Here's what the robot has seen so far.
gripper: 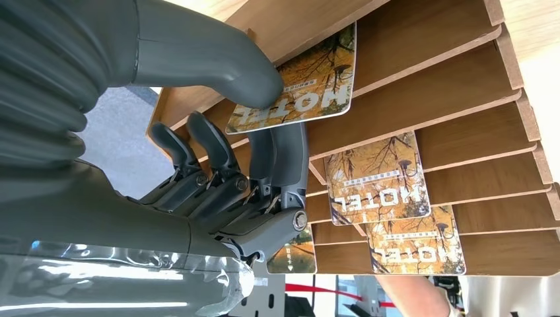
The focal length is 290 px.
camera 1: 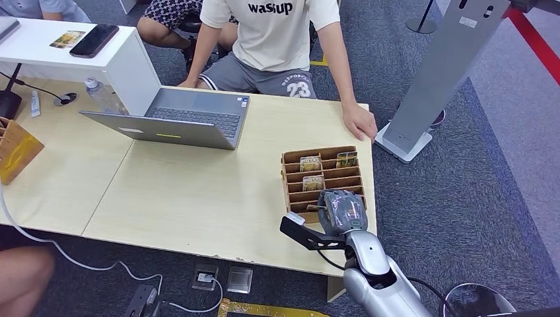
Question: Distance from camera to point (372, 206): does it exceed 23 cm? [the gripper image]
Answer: no

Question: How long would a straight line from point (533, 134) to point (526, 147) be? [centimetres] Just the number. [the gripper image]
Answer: 0.7

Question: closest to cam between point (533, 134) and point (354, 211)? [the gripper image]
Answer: point (533, 134)

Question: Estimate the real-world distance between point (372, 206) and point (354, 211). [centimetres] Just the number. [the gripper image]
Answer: 1.0

